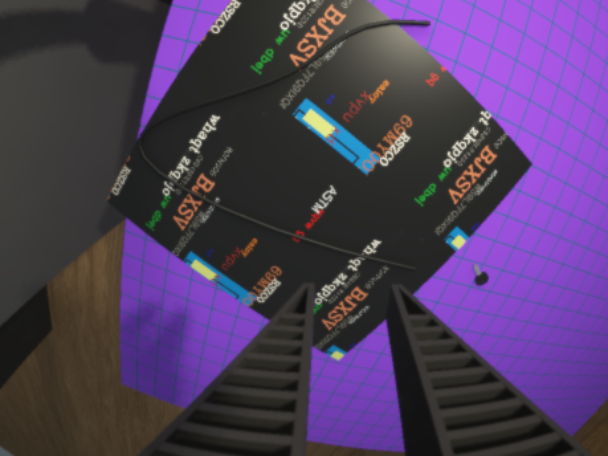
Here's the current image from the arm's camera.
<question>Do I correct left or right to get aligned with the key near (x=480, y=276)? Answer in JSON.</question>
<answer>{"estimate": "right"}</answer>
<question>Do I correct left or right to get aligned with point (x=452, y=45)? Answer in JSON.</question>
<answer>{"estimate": "right"}</answer>
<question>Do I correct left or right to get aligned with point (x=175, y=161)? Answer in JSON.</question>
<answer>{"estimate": "left"}</answer>
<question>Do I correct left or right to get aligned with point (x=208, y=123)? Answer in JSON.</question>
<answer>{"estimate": "left"}</answer>
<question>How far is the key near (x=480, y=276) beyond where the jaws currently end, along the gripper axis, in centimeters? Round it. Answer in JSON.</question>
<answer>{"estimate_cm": 28}</answer>
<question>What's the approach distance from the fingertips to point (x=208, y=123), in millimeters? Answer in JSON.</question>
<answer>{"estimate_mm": 281}</answer>
